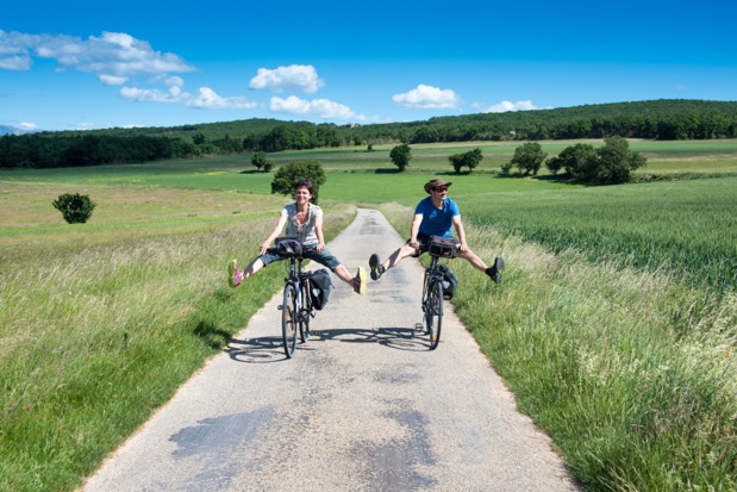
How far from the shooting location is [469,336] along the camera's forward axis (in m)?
7.46

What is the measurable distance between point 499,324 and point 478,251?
6.77 m

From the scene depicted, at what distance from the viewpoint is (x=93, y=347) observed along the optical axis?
587 centimetres

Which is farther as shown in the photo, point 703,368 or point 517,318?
point 517,318

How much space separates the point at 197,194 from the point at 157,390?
78123 mm

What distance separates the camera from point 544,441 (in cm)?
422

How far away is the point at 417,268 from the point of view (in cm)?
1419

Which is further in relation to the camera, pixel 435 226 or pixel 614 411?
pixel 435 226

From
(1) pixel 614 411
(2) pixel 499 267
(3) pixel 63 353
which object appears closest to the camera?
(1) pixel 614 411

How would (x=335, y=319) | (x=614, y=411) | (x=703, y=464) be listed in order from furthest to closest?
(x=335, y=319) → (x=614, y=411) → (x=703, y=464)

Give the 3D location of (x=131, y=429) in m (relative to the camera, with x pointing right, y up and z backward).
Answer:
(-1.96, -1.52, -4.44)

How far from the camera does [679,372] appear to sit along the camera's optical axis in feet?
14.9

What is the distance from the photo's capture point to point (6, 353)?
5.27 metres

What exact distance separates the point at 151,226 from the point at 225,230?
1854cm

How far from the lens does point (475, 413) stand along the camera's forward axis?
475 cm

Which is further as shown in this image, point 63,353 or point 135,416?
point 63,353

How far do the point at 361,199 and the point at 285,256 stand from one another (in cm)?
7066

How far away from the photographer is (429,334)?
7477mm

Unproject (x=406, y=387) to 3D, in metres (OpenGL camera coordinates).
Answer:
(0.38, -1.43, -5.42)

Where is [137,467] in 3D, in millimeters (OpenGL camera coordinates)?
(-1651, -1583, -3838)

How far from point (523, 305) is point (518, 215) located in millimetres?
21709

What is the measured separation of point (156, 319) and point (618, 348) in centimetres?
544

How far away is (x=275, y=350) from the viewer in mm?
6828
